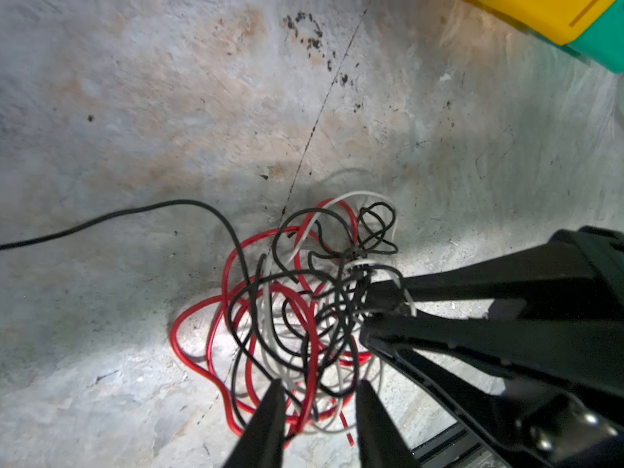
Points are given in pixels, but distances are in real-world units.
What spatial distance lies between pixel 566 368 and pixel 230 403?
0.478 feet

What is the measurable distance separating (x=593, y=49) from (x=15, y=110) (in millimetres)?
364

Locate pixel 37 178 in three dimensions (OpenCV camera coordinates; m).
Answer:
(-0.100, -0.019, 0.100)

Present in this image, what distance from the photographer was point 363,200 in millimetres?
167

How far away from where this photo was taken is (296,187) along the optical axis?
14.5cm

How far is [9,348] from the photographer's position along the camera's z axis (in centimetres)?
10.2

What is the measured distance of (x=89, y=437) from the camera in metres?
0.12

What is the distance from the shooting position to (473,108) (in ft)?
0.66

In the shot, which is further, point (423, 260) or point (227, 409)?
point (423, 260)

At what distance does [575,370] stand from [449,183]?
15.6 centimetres

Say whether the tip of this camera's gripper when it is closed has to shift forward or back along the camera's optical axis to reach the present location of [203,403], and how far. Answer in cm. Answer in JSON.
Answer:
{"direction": "forward", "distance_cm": 4.5}

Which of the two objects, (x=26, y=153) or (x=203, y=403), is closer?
(x=26, y=153)

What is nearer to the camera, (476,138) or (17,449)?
(17,449)

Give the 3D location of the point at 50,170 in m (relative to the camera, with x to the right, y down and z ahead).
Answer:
(-0.096, -0.022, 0.101)

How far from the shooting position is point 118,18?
0.10m

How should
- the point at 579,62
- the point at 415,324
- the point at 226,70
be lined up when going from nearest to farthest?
1. the point at 415,324
2. the point at 226,70
3. the point at 579,62

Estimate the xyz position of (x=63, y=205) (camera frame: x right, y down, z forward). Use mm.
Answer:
(-95, -10, 104)

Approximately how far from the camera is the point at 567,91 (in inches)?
10.33

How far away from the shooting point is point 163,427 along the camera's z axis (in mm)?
131

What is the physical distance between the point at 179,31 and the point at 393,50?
11.9 cm

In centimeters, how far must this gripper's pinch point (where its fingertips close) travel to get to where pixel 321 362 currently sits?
2.2

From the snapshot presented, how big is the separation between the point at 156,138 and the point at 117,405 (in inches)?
4.44

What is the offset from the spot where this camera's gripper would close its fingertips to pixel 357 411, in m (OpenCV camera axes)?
(0.013, 0.002, -0.007)

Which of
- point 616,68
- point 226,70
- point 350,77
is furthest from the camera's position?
point 616,68

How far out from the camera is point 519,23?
213mm

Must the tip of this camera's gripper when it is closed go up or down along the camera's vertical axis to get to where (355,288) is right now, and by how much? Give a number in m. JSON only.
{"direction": "up", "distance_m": 0.029}
